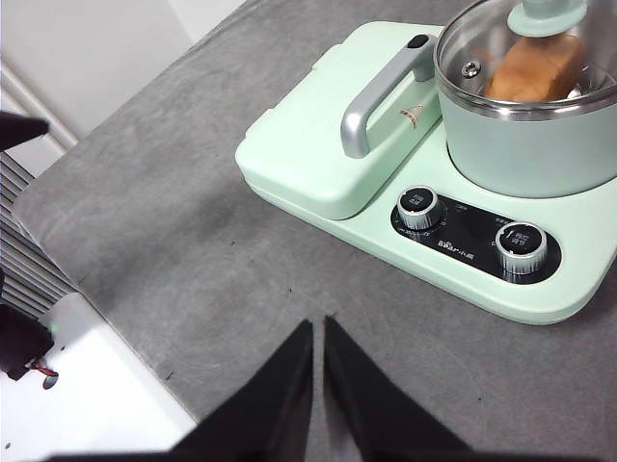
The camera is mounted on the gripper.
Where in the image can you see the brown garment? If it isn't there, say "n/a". n/a
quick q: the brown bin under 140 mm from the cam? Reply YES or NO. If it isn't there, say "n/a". n/a
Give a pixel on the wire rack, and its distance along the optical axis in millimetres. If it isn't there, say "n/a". n/a
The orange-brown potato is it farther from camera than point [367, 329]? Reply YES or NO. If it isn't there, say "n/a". NO
